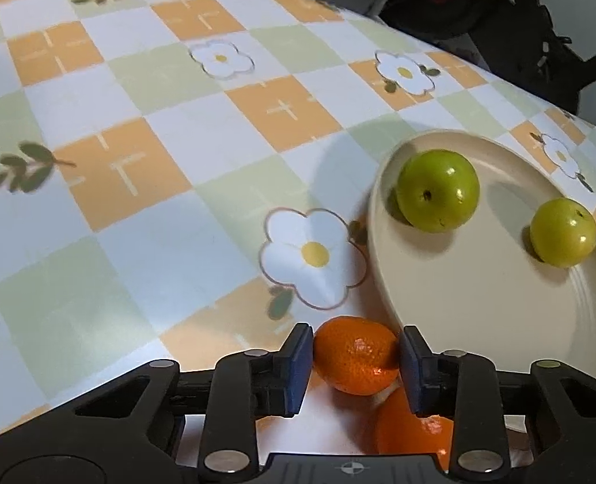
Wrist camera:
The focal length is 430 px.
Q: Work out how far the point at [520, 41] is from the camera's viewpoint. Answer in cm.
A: 98.6
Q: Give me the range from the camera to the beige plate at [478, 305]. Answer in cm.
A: 22.4
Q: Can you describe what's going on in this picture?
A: A black gripper has its two fingers around an orange fruit on a table covered with a checked, flowery cloth. Beside it is a pale plate holding round green fruit, and another orange fruit sits just below the gripped one. Something dark is visible in the background at the top right.
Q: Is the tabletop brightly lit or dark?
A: Fairly bright, with soft shadows.
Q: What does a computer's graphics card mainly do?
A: It processes and produces the images shown on the screen.
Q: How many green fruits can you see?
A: There are two green fruits.
